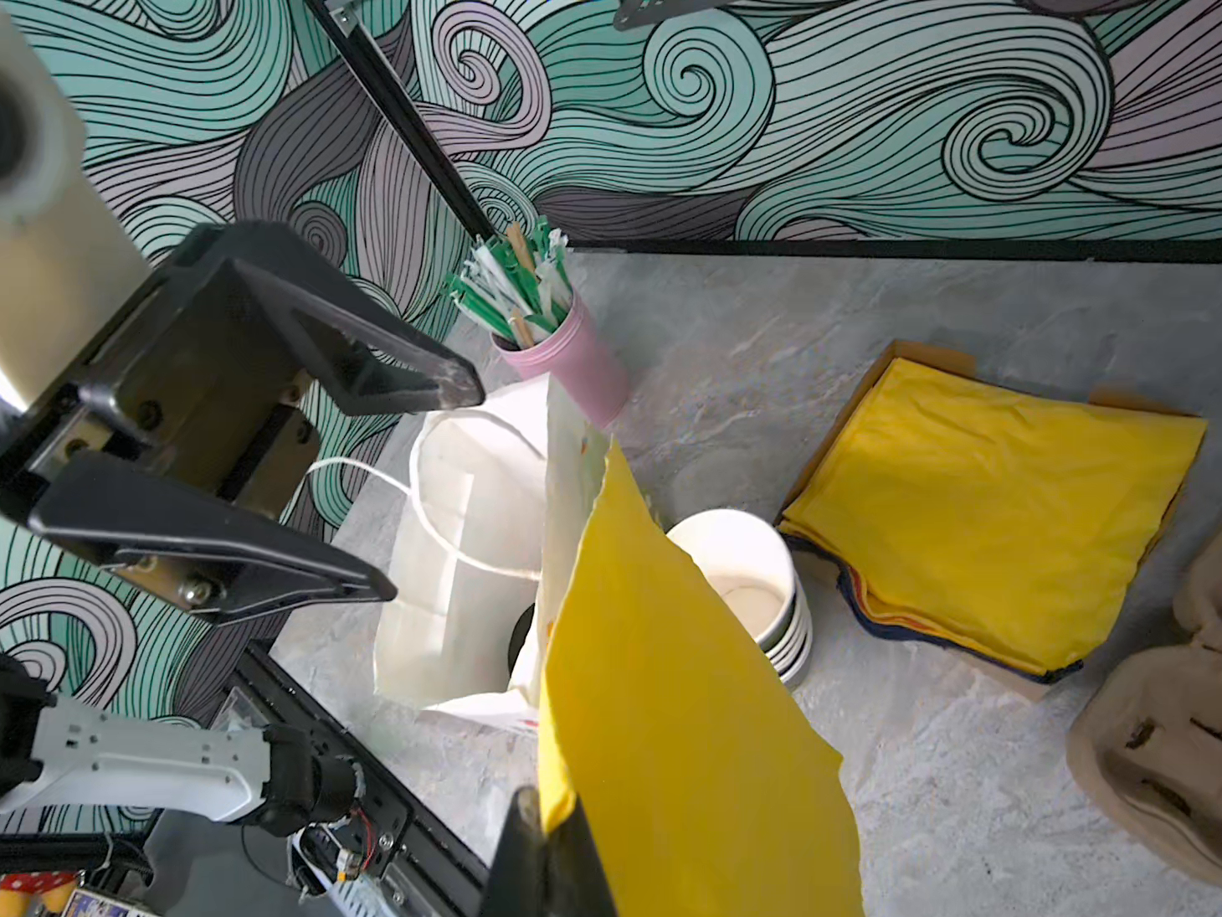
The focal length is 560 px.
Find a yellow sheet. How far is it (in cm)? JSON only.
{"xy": [991, 500], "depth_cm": 43.5}
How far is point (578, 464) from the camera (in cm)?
40.7
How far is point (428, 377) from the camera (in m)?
0.175
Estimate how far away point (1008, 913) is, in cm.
37.0
